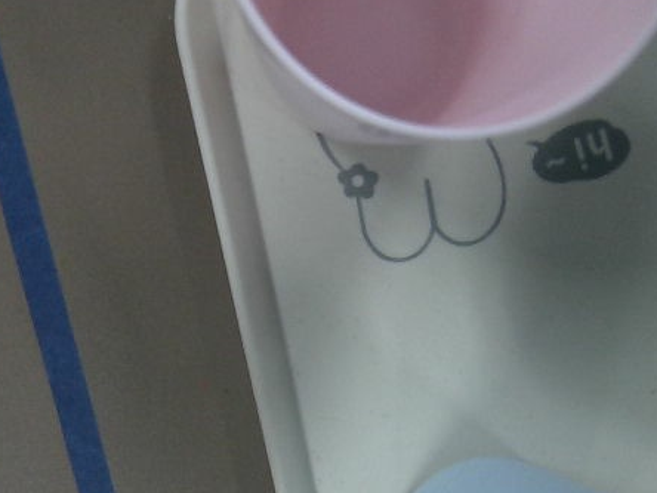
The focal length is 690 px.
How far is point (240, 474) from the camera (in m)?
0.200
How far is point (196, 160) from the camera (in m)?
0.186
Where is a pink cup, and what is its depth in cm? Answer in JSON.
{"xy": [381, 64], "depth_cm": 18.5}
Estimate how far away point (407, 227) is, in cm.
19.2
